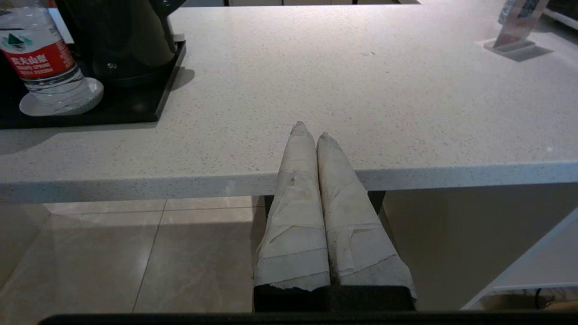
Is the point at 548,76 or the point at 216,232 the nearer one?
the point at 548,76

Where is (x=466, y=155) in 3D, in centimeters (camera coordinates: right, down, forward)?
(20.0, -0.9, 32.5)

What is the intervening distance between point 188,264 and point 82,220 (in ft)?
1.834

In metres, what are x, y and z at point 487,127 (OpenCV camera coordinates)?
(0.247, -0.045, 0.359)

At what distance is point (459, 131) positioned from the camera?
355mm

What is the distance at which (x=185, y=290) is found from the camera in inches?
42.90

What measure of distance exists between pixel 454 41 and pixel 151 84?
0.547 meters

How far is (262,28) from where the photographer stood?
2.002 feet

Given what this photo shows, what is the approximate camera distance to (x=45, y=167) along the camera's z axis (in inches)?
12.84

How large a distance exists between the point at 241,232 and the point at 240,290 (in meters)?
0.247

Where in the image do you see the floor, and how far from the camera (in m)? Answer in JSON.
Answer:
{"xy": [113, 252], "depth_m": 1.188}

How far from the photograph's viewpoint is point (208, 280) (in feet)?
3.663

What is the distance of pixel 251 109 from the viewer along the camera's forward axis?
15.72 inches

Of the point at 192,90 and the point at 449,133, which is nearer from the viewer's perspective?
the point at 449,133

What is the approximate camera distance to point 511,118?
1.219 ft

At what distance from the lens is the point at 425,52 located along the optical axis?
1.683 feet

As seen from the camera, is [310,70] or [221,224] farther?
[221,224]

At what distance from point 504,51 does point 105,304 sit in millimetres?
1383
